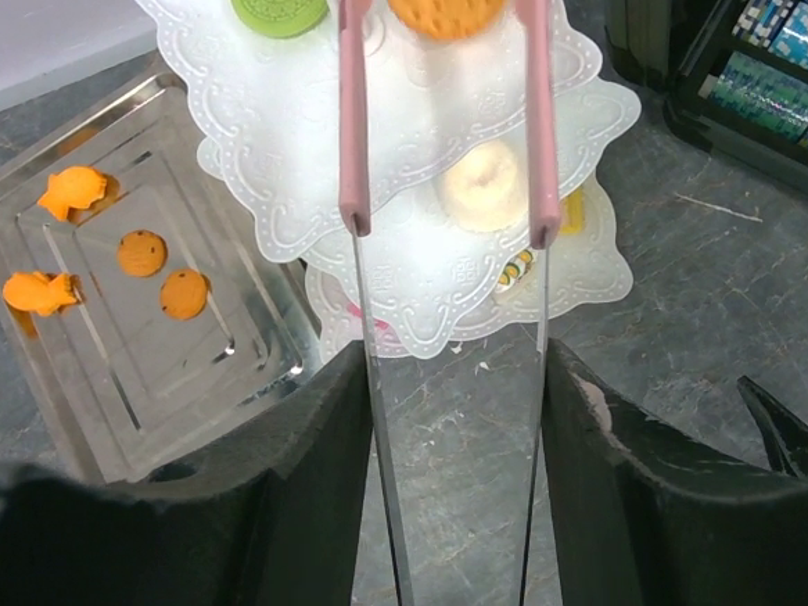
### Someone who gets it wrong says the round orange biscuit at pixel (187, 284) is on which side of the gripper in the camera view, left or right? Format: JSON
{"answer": "right"}

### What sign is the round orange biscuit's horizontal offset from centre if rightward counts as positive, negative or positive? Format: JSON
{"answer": "negative"}

